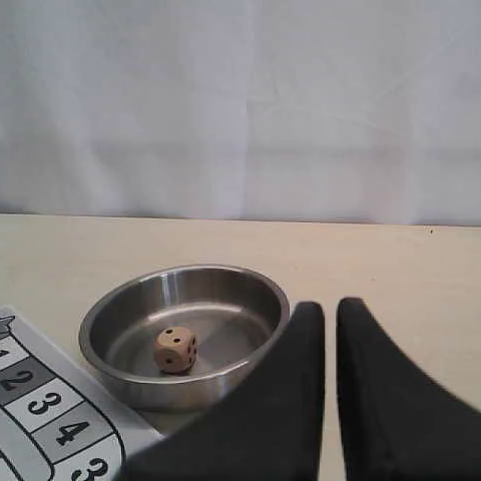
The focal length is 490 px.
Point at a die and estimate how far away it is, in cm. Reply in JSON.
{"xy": [176, 351], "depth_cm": 41.3}
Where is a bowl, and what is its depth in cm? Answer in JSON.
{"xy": [191, 389], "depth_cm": 36.5}
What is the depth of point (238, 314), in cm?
50.2
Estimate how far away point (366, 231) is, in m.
0.710
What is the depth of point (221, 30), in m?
0.612
